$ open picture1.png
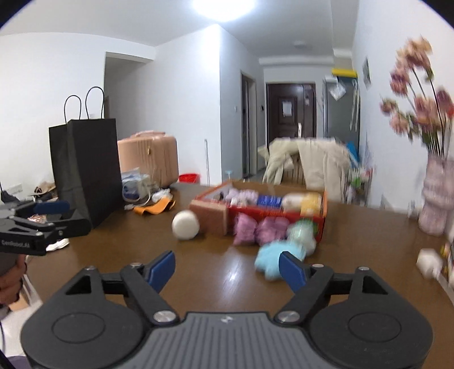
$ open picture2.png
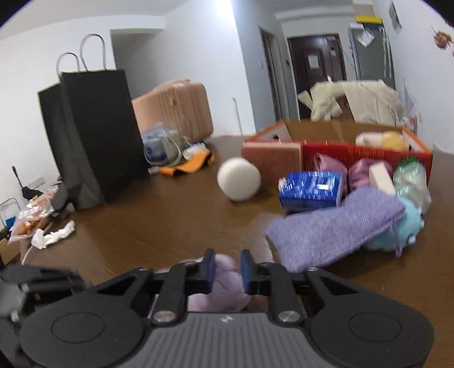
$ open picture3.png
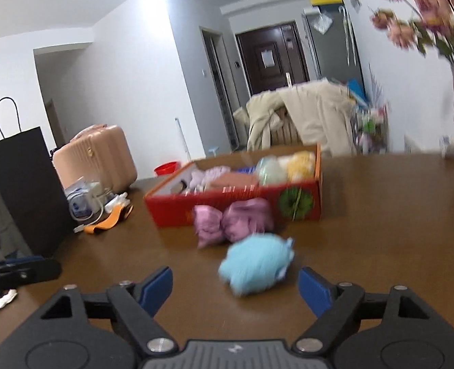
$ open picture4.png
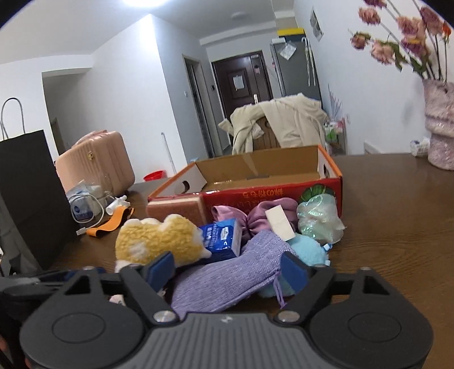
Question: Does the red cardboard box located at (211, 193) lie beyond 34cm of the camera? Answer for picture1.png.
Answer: yep

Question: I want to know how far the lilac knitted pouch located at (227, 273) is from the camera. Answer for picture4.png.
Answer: 19.9cm

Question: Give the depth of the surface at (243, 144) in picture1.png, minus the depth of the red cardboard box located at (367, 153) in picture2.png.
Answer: 365.4cm

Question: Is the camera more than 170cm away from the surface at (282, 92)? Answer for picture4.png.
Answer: yep

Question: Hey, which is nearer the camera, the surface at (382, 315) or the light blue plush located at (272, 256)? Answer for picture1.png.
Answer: the surface at (382, 315)

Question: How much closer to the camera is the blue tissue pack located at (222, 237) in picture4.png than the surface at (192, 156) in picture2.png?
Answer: 33.8cm

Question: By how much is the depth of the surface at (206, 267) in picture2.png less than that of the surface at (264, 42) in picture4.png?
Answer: 337.1cm

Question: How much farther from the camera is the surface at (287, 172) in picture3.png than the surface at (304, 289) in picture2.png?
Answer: 42.4cm

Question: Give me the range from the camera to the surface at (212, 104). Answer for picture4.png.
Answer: 404.6cm

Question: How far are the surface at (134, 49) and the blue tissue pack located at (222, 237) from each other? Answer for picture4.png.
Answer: 329.1cm

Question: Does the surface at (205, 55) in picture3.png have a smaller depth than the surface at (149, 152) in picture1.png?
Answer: nope

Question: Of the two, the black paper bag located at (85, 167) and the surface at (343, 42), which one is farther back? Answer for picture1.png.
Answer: the surface at (343, 42)

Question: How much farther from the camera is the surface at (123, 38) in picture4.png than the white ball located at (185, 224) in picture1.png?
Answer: 165.4cm

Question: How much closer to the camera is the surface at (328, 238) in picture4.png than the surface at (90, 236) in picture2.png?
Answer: 7.9cm

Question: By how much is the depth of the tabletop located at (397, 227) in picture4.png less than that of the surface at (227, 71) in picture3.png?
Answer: 383.2cm

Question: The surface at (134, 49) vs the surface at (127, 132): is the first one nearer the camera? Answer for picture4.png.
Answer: yep

